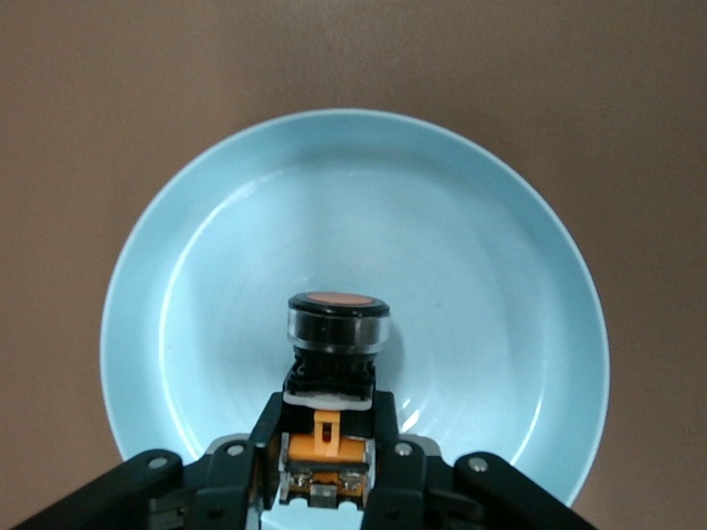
the light blue plate at (330, 188) depth value: 0.166 meters.
the light blue plate at (330, 188) distance from the orange switch at (337, 332): 0.063 meters.
camera depth of the surface at (687, 424): 0.160 meters.
